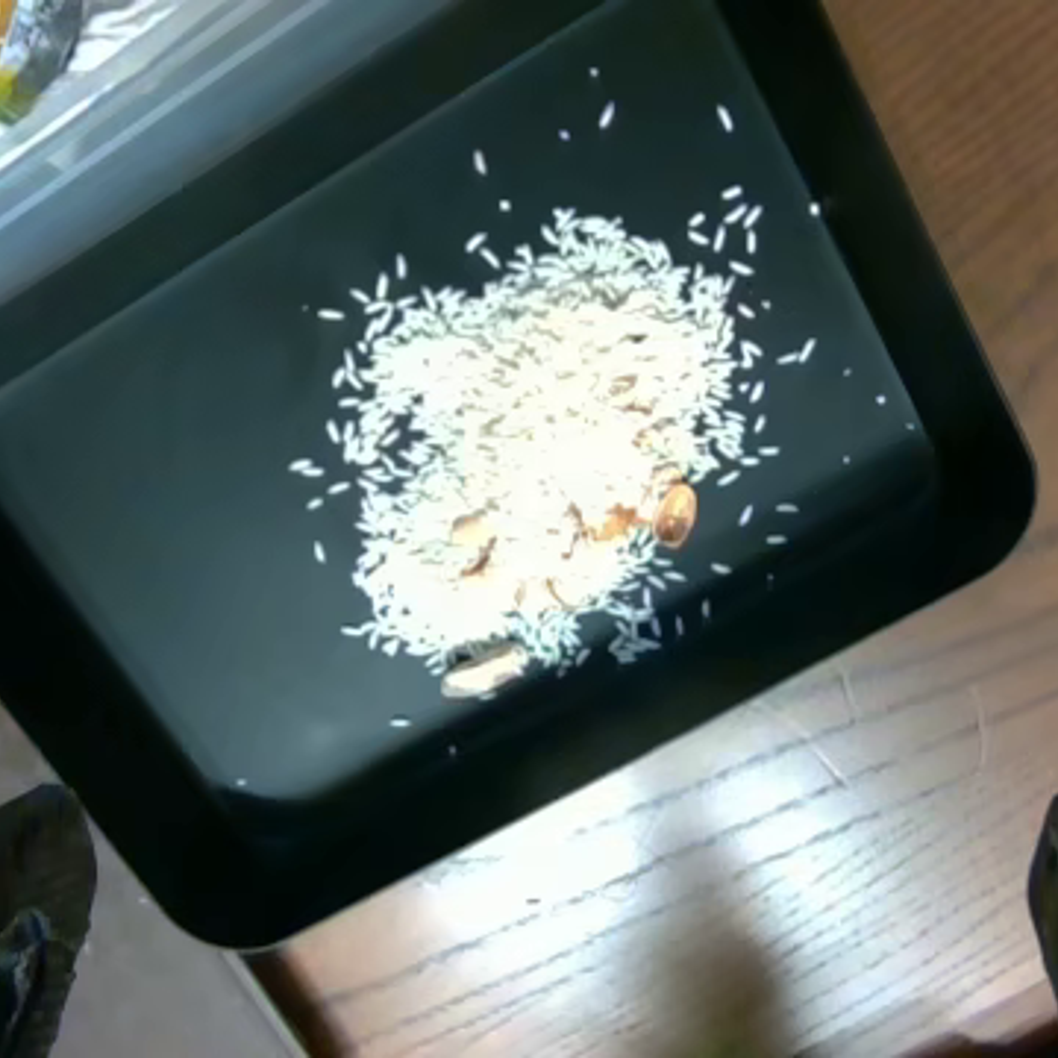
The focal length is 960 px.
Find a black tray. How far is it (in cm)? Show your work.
Pixel: (77, 498)
Edge pixels: (273, 137), (605, 769)
Size in the image = √((605 − 273)² + (769 − 137)²) = 714 px
Real size ≈ 19.7 cm
Depth = focal length × real size ÷ size in the image = 960 × 19.7 ÷ 714 = 26.5 cm
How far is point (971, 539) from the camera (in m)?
0.26
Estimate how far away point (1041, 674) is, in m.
0.30
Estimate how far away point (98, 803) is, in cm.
26.7
